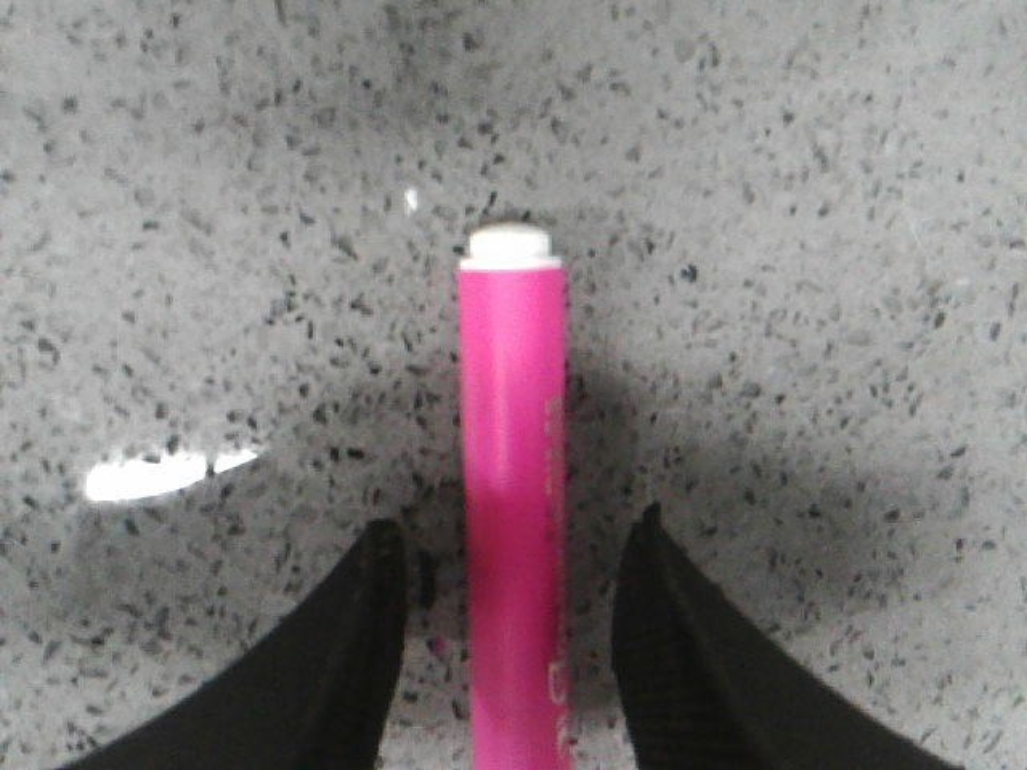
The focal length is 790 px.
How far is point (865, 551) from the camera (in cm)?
13.6
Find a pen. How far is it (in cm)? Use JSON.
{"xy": [514, 514], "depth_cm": 11.4}
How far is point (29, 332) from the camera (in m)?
0.116
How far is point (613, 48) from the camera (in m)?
0.122
